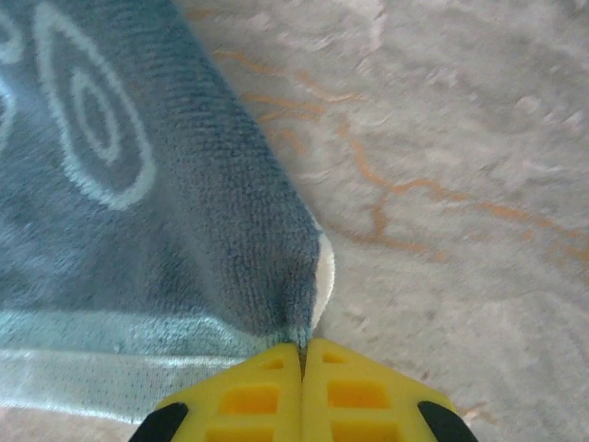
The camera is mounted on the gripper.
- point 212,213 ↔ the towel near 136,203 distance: 0.9 in
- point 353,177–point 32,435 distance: 4.5 in
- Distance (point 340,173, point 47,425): 4.2 in
